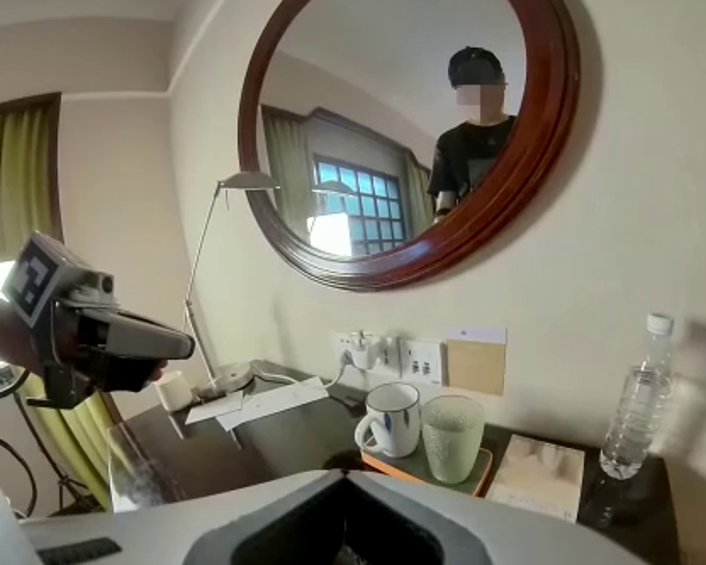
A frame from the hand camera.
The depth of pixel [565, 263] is 29 cm.
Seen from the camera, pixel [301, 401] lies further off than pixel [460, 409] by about 27 cm.
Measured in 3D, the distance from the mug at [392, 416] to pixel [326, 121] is 58 cm.
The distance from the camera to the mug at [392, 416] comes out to 29 cm.
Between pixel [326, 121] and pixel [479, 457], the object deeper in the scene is pixel [326, 121].
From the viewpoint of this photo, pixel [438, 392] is 45 cm away.
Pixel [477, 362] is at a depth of 39 cm.
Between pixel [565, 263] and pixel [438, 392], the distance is 31 cm.
